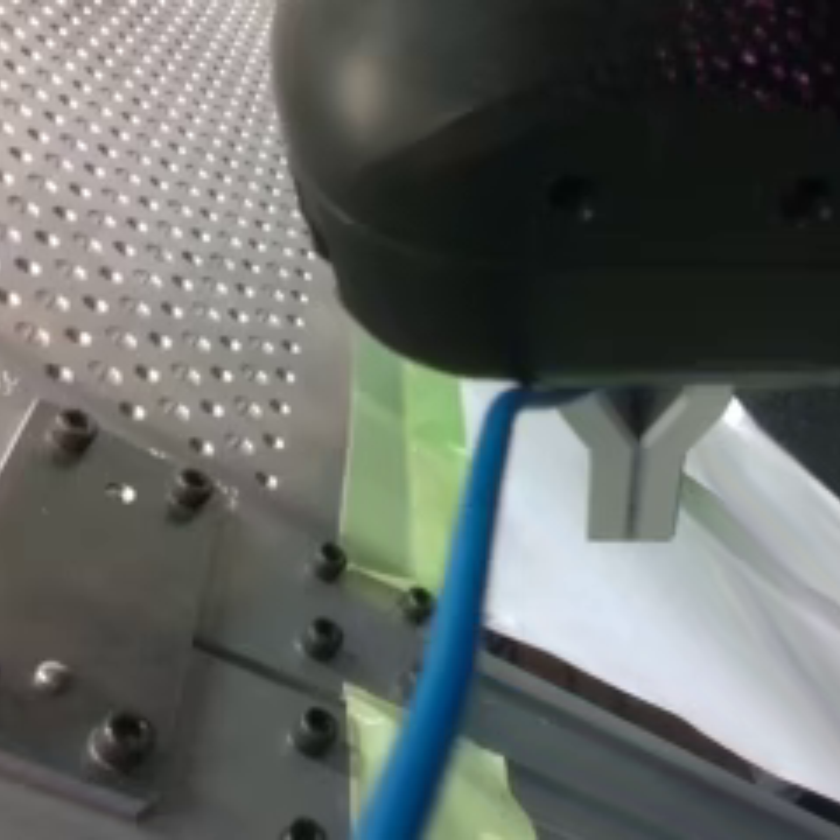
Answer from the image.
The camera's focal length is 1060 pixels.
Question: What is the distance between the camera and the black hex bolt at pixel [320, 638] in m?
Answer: 0.258 metres

